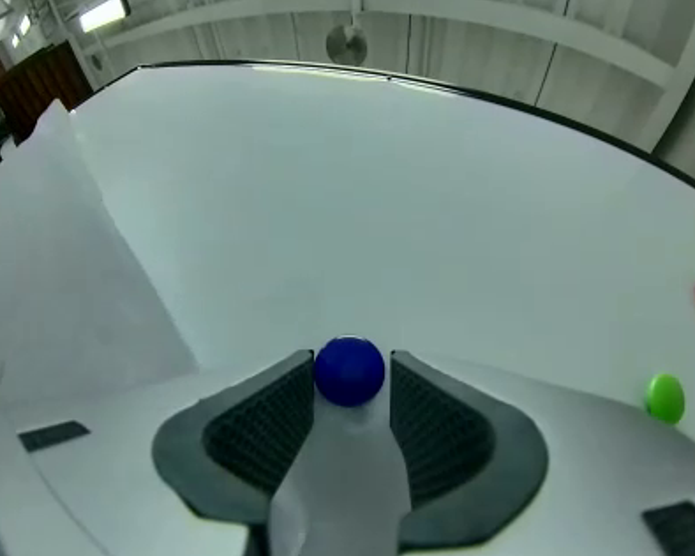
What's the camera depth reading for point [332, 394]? approx. 11.3 cm
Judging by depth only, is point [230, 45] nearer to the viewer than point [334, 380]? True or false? false
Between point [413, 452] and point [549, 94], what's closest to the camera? point [413, 452]
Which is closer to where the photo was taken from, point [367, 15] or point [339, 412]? point [339, 412]
